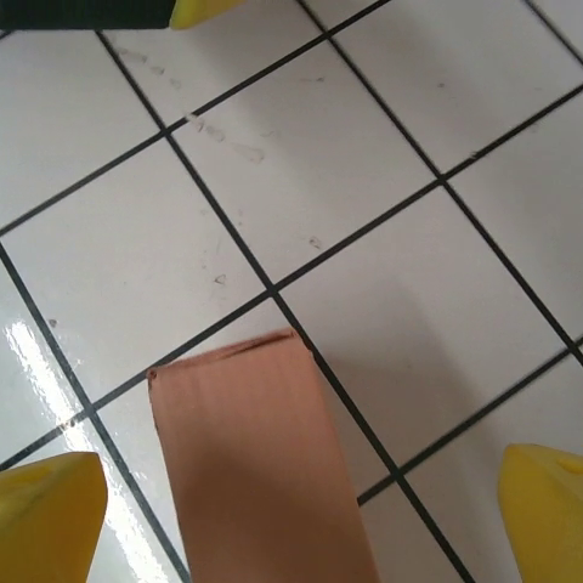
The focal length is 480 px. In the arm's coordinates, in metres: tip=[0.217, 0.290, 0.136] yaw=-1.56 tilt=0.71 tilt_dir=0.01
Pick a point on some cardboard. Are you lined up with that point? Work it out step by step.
Cardboard: pixel (233, 388)
Spot straight below the gripper: (298, 462)
Gap right in the image ≈ -0.016 m
Gap up in the image ≈ 0.018 m
Image right, in the arm's axes = (cos(yaw), sin(yaw)) = (cos(-1.56), sin(-1.56)) = (0.011, -1.000)
Image up, in the arm's axes = (-sin(yaw), cos(yaw)) = (1.000, 0.011)
Move = gap right * image right + gap up * image up = -0.016 * (0.011, -1.000) + 0.018 * (1.000, 0.011) = (0.018, 0.016) m
Target = tip + move = (0.217, 0.290) + (0.018, 0.016) = (0.235, 0.306) m
Length of the move = sqrt(0.018^2 + 0.016^2) = 0.024 m
Lined up (within 0.02 m)? 0.024 >= 0.02, so no
